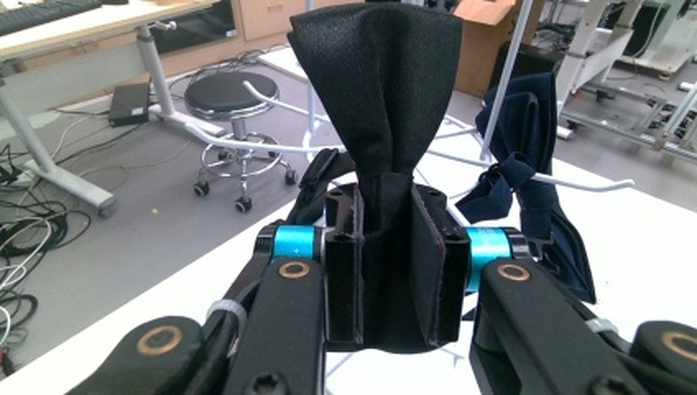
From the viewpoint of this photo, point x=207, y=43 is 2418 millimetres away.
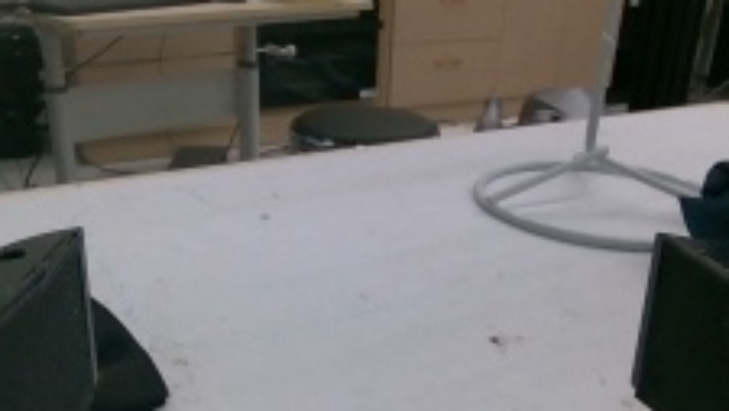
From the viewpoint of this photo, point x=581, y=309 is 289 millimetres away.
